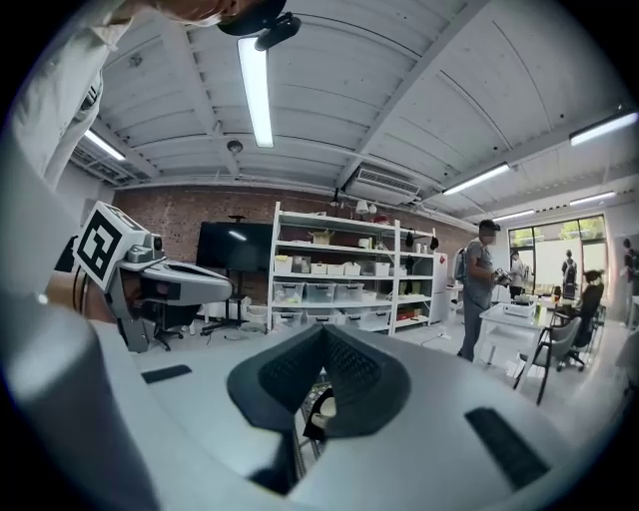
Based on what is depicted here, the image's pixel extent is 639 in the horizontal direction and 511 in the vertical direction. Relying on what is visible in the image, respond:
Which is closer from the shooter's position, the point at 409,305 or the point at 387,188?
the point at 387,188

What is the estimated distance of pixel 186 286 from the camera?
0.384 ft

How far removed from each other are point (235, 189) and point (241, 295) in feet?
6.515

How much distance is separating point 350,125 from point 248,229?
202.3 cm

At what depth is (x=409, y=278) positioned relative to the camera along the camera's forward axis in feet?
8.211

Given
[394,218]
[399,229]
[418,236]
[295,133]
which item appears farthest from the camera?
[394,218]

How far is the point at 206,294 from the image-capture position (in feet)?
0.438

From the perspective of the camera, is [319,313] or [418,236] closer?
[319,313]

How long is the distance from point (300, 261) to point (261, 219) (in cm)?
123.9

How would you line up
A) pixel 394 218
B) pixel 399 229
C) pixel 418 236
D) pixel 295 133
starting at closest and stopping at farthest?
pixel 295 133 < pixel 399 229 < pixel 418 236 < pixel 394 218

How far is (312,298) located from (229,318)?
4.777 feet

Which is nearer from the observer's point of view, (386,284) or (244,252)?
(244,252)

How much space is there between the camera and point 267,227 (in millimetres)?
2154

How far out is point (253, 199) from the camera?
8.497 ft

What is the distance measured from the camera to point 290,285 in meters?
1.958

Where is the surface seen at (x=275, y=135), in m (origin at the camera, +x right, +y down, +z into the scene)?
(-0.699, -1.628, 1.744)

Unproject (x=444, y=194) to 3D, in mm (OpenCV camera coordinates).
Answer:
(2122, -1008, 2146)

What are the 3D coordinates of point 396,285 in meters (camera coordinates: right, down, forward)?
(1.215, 0.591, 2.357)

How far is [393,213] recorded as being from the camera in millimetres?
3221

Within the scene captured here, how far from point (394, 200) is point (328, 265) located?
2.067m

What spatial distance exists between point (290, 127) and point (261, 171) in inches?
51.10

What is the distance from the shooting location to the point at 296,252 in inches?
102.99

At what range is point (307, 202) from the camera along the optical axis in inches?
111.10
